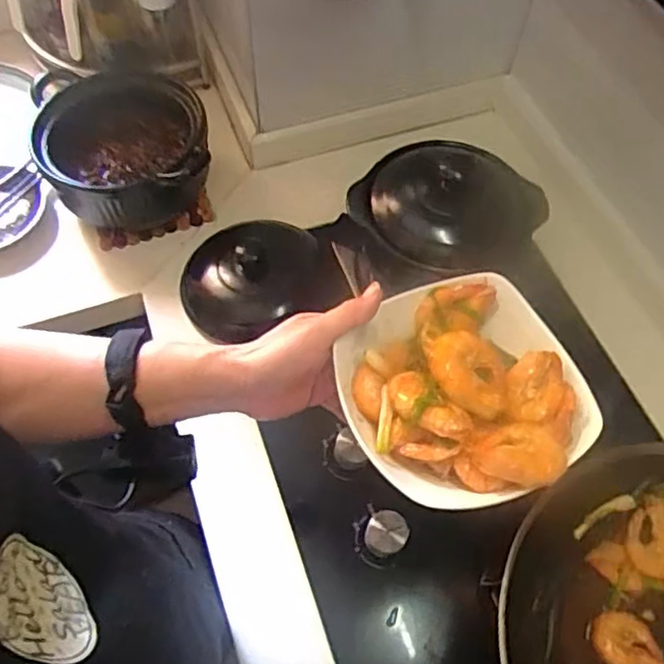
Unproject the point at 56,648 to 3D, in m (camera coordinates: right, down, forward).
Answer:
(-0.133, 0.153, 0.306)

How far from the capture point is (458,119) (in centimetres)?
94.5

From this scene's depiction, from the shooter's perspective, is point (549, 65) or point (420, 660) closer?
point (420, 660)

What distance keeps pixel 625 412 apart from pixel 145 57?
82.3 cm

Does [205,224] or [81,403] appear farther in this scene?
[205,224]

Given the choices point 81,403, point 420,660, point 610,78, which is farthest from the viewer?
point 610,78

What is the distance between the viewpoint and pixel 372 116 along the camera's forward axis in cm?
89.8

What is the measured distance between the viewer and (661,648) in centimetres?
52.2

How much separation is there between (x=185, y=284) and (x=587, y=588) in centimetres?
55.0

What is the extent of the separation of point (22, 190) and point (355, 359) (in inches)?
23.62

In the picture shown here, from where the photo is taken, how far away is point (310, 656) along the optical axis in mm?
588

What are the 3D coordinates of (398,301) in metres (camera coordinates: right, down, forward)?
(0.051, -0.024, 0.492)

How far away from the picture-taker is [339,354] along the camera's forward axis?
467 millimetres

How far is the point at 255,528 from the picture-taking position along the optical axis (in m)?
0.636

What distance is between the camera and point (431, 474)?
44.2 cm

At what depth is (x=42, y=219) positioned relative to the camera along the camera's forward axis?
83.3cm

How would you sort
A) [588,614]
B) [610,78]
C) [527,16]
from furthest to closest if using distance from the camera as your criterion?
1. [527,16]
2. [610,78]
3. [588,614]

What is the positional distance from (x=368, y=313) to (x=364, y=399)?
0.062 m

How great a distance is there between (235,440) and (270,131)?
43.4 cm

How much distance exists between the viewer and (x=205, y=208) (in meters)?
0.840

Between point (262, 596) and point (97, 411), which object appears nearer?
point (97, 411)

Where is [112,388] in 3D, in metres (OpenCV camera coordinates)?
(-0.155, 0.040, 0.449)

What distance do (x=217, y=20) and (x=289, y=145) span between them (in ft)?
0.710
